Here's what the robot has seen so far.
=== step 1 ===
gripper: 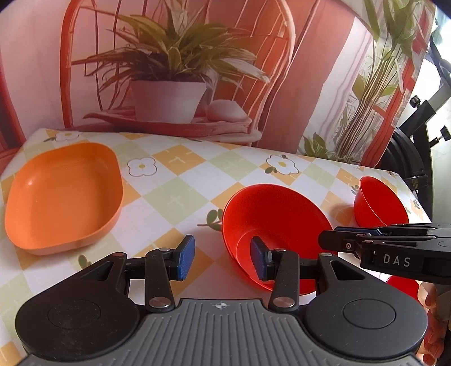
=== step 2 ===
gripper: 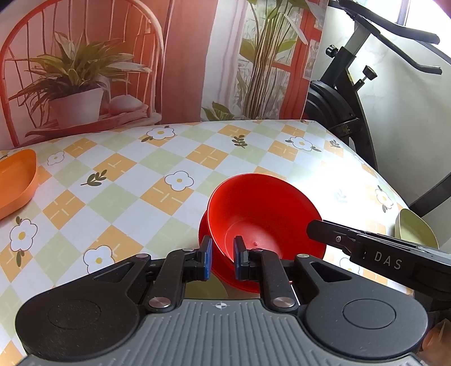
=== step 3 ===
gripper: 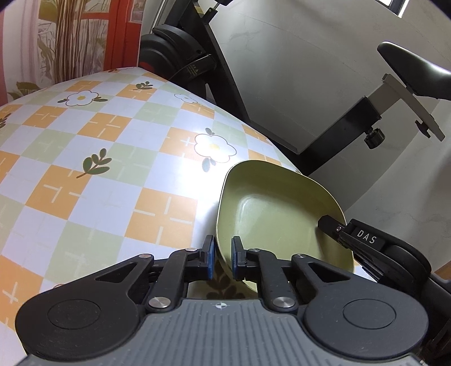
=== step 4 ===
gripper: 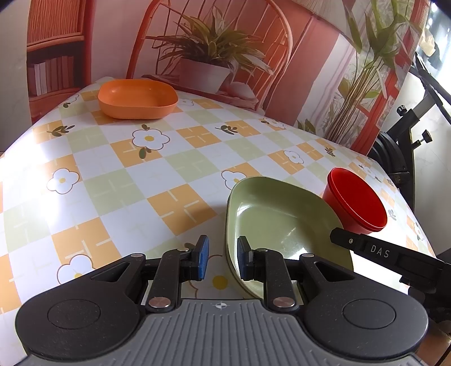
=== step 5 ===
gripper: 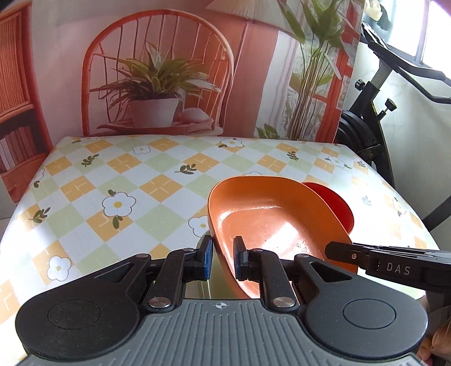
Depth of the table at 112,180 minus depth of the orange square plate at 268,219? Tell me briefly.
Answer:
Around 0.137 meters deeper.
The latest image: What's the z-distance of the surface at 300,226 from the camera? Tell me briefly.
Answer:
Maybe 0.216 meters.
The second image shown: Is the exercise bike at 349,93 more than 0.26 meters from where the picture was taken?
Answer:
Yes.
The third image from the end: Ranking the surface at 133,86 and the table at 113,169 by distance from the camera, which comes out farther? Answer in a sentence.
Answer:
The surface at 133,86, it's more distant.
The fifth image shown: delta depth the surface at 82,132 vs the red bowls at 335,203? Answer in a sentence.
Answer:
The gap is 0.164 meters.
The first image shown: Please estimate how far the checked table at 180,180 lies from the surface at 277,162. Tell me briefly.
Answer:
Approximately 0.166 meters.
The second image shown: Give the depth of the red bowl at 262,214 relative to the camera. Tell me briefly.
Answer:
Depth: 0.217 meters.
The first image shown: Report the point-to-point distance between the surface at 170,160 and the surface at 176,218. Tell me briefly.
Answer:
~0.097 meters
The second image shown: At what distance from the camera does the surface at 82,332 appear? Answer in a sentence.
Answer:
It's about 0.038 meters away.
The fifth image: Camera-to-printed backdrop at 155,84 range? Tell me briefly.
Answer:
0.480 meters or so.
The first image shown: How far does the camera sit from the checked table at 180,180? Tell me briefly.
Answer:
0.261 meters.
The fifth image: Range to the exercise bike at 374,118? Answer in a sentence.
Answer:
The camera is 0.675 meters from the exercise bike at 374,118.
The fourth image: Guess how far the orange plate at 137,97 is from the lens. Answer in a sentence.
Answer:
It's roughly 0.365 meters from the lens.
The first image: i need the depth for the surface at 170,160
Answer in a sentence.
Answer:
The camera is 0.283 meters from the surface at 170,160.
